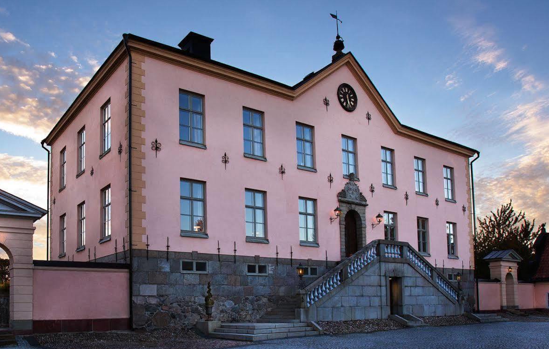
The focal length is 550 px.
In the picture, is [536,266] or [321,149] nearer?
[321,149]

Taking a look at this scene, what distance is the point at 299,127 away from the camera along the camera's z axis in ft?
80.1

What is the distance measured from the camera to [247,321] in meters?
19.7

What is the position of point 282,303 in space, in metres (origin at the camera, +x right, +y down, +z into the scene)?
(0.28, 4.90, 20.74)

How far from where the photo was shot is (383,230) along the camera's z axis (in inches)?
1068

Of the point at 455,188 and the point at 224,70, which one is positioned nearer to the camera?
the point at 224,70

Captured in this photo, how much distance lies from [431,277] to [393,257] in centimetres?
297

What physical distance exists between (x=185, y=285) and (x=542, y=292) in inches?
1107

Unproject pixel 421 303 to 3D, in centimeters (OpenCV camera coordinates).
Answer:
(631, 563, 2445)

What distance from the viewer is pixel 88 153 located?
2275 centimetres

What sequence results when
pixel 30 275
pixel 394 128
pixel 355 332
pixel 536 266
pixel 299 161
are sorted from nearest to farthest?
pixel 30 275 → pixel 355 332 → pixel 299 161 → pixel 394 128 → pixel 536 266

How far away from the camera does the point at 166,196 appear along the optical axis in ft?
62.4

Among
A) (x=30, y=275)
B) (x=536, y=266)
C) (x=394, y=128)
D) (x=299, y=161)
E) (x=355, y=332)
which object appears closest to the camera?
(x=30, y=275)

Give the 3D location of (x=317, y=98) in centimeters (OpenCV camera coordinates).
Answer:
(184, -338, 2518)

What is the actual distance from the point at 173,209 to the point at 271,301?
5.36 metres

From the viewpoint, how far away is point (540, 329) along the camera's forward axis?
2138cm

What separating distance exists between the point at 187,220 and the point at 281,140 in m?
5.83

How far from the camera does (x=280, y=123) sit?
23.3 meters

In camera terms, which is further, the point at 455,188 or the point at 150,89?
the point at 455,188

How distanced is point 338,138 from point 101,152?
10.8m

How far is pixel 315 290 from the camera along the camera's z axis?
1983 centimetres

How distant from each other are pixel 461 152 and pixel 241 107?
55.0 feet

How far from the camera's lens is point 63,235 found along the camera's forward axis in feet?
84.8
